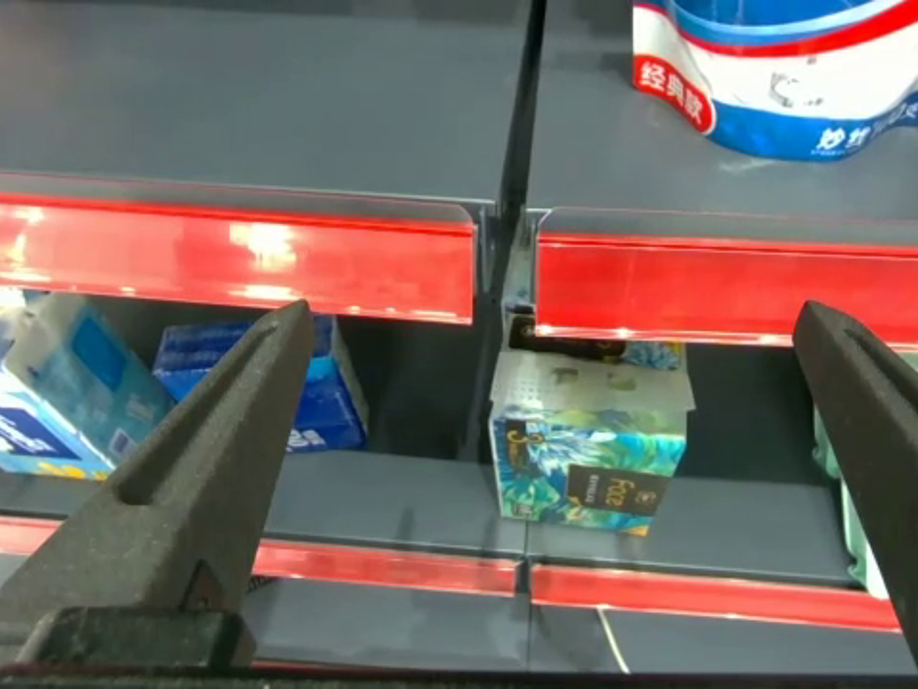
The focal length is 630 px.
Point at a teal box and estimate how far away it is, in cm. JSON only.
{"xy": [588, 414], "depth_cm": 40.5}
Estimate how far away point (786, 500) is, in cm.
56.1
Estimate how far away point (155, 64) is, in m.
0.294
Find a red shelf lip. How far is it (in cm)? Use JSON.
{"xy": [574, 586], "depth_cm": 55.9}
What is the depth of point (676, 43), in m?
0.237
